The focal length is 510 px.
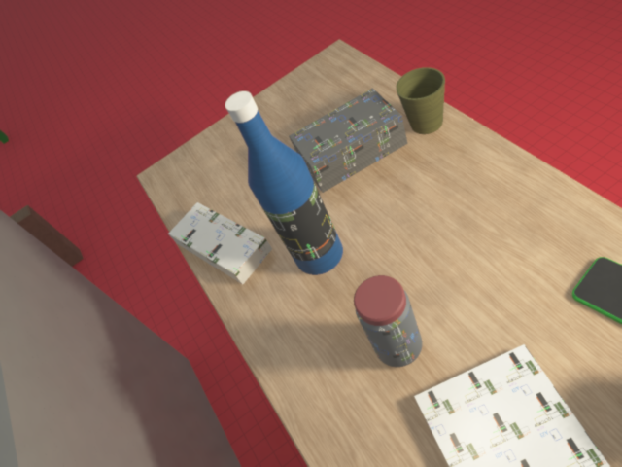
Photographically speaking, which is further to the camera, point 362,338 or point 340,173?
point 340,173

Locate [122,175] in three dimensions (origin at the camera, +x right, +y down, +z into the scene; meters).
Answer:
(-0.782, -0.240, 2.109)

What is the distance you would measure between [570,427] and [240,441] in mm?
948

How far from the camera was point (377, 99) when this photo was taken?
2.758 ft

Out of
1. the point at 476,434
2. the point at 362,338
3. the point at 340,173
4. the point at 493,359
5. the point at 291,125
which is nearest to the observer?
the point at 476,434

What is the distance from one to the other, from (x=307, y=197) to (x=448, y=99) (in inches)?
51.89

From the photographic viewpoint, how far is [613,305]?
0.59 m

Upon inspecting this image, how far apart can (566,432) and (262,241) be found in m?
0.47

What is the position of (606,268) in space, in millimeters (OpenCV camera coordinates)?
(360, 42, 617)

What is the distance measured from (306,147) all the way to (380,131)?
0.12 metres

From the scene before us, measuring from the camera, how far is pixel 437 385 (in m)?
0.59

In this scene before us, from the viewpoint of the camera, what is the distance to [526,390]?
557 mm

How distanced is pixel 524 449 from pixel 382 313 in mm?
201

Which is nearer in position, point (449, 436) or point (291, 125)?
point (449, 436)

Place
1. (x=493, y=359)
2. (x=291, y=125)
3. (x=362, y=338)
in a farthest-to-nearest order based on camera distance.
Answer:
(x=291, y=125) → (x=362, y=338) → (x=493, y=359)

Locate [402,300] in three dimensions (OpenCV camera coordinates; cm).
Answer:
(9.8, 7.1, 53.9)

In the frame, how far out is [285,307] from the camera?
73.5 centimetres

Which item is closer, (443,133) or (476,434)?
(476,434)

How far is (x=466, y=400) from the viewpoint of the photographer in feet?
1.87

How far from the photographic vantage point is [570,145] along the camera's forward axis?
151.3 cm

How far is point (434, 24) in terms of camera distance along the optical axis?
206.1cm

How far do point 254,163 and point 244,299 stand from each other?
25.1 centimetres

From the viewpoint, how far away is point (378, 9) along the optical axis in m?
2.25
